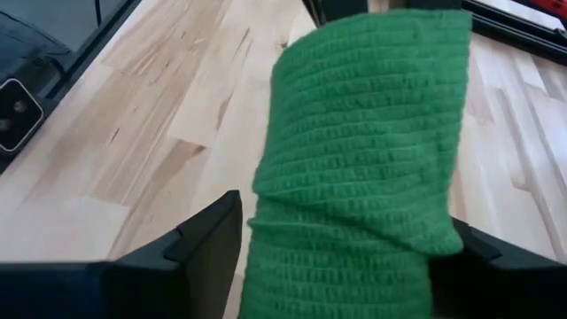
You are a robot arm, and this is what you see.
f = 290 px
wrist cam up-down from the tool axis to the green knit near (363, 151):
35 mm up.
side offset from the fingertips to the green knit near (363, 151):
8 mm to the right.
